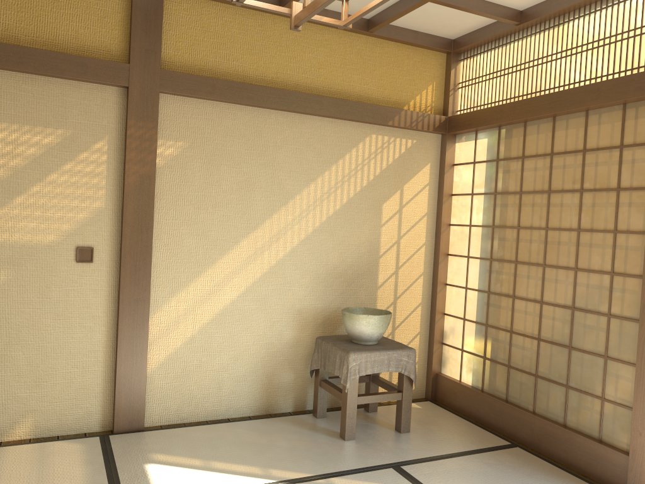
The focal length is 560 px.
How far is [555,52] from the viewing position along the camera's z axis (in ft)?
12.3

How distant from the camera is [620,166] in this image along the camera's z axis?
328cm

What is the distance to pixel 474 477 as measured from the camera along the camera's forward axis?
3.25m

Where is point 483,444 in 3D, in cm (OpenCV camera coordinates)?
(108, 136, 376)

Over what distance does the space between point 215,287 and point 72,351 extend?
99cm

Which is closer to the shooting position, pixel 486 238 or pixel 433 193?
pixel 486 238

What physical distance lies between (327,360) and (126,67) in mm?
2342

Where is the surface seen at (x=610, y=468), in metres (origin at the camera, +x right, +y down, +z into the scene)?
(1.66, 1.31, 3.22)

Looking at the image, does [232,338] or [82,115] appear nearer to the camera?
[82,115]

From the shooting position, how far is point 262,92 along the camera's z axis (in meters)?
3.91

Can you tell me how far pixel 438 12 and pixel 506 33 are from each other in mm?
537

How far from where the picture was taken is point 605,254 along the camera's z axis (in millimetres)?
3356

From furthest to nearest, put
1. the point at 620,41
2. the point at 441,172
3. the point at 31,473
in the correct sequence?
the point at 441,172 > the point at 620,41 > the point at 31,473

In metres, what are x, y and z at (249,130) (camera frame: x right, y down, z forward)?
(-0.52, -0.79, 3.96)

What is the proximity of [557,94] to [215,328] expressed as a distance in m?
2.77

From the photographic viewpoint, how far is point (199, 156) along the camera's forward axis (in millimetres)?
3816

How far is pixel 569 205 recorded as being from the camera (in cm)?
360

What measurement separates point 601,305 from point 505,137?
143 centimetres

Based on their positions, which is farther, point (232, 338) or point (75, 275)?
point (232, 338)

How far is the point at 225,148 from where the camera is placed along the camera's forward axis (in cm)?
389

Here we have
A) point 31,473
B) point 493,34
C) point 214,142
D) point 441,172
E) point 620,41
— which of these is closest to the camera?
point 31,473

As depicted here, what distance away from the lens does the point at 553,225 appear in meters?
3.71

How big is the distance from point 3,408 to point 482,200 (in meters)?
3.57
